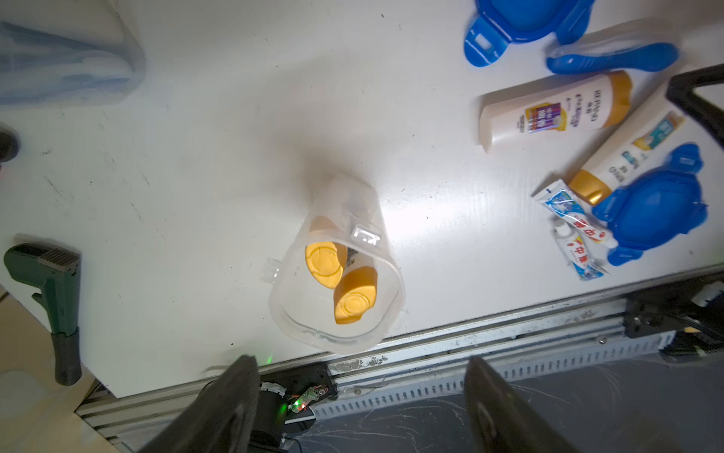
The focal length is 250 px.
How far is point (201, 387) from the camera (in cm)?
38.1
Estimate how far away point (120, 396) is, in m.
0.393
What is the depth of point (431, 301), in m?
0.322
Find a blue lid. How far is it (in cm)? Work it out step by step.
Position in the image: (511, 21)
Edge pixels: (467, 33), (583, 33)
Apparent size = 583 − 467 = 116 px
Physical size ≈ 9.7 cm
Depth = focal length × physical size ÷ apparent size = 250 × 9.7 ÷ 116 = 20.9 cm
